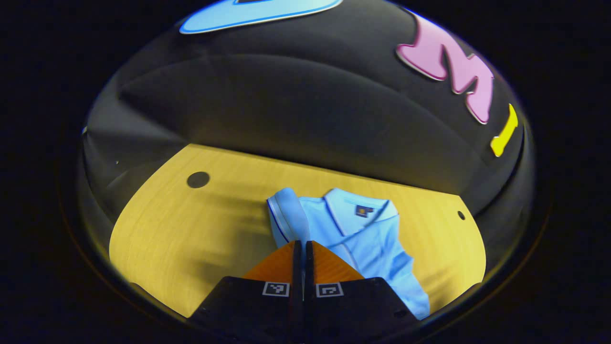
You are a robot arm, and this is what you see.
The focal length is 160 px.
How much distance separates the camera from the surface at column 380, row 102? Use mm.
It's about 202 millimeters away.
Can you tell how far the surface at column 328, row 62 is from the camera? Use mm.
It's about 162 millimeters away.
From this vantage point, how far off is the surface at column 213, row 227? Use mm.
Maybe 210 millimeters.
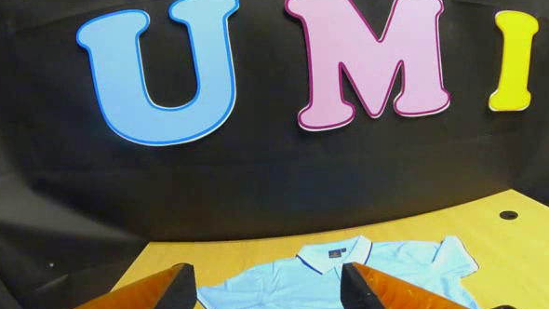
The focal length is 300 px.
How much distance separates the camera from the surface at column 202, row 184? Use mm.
It's about 619 millimeters away.
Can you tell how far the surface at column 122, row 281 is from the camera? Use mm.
It's about 524 millimeters away.
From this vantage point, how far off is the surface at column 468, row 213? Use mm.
Maybe 643 millimeters.
